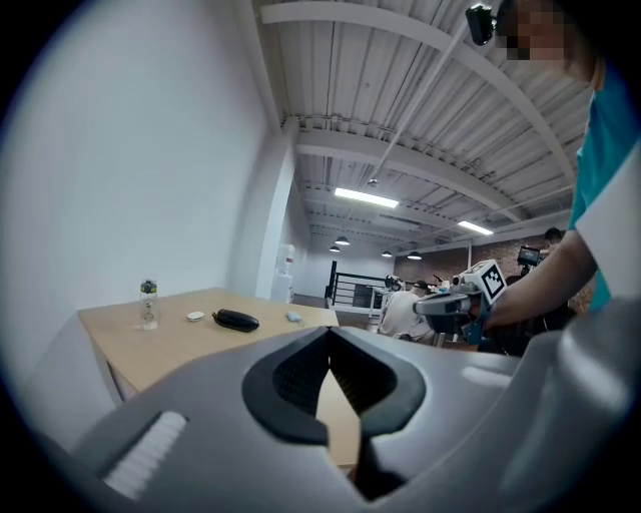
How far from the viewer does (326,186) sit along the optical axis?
3.350m

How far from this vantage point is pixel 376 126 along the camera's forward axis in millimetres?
1496

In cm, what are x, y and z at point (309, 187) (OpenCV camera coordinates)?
(-32.0, -163.2, 351.3)

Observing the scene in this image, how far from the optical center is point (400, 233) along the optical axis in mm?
4265

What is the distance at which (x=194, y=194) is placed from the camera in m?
0.709

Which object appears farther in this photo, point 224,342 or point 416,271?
point 416,271

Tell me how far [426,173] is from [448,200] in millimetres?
1720

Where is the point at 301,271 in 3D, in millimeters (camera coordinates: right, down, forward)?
(-613, 478, 4344)

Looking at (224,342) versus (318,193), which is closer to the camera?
(224,342)

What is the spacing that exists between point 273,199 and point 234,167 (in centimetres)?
50.6

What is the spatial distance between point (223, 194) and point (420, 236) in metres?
4.774

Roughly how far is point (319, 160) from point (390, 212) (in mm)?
2218

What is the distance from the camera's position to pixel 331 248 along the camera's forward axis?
14.364ft

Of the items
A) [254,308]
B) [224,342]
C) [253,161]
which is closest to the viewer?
[224,342]

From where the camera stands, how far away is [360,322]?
301.9cm

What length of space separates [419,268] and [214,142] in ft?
18.096

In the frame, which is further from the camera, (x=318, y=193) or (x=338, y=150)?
(x=318, y=193)

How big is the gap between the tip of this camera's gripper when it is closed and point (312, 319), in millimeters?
809

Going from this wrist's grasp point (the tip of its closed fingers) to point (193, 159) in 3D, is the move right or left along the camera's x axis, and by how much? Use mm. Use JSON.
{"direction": "left", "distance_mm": 741}

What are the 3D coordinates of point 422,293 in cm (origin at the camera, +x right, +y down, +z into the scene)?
(118.4, 46.2, 159.8)

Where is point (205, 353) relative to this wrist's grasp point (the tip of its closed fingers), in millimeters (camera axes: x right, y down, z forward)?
(-353, 238, 223)

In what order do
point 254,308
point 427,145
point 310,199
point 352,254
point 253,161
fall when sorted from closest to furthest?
point 254,308, point 253,161, point 427,145, point 310,199, point 352,254

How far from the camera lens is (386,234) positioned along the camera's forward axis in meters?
4.294

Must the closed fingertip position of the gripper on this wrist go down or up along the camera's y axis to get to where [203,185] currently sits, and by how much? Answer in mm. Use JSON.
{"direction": "up", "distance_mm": 489}

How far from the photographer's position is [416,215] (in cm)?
360.5

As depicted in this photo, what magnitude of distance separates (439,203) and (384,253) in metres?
2.075

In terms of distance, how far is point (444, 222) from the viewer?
11.830 feet
